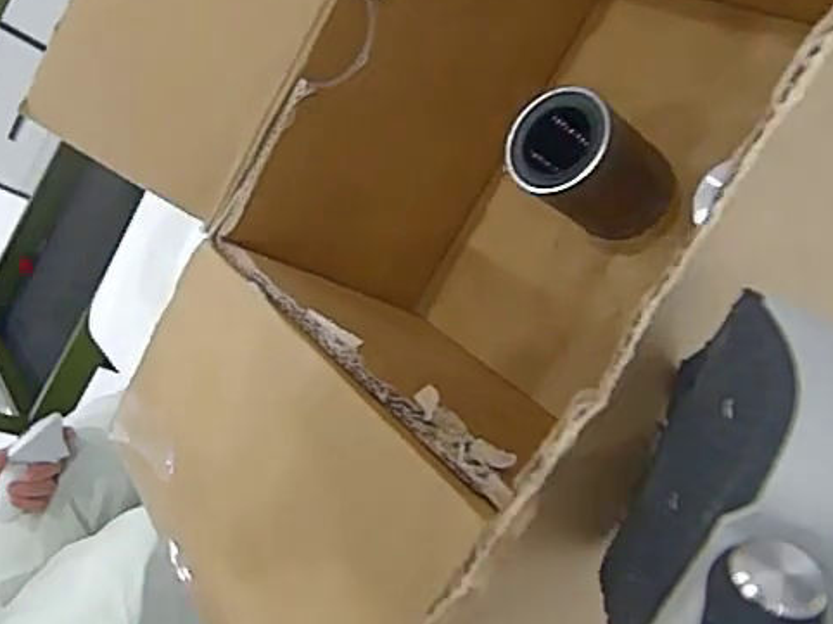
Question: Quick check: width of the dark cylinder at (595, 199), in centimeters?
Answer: 4.7 centimetres

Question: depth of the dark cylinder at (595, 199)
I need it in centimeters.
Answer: 37.3 centimetres

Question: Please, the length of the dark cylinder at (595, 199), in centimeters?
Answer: 8.7 centimetres

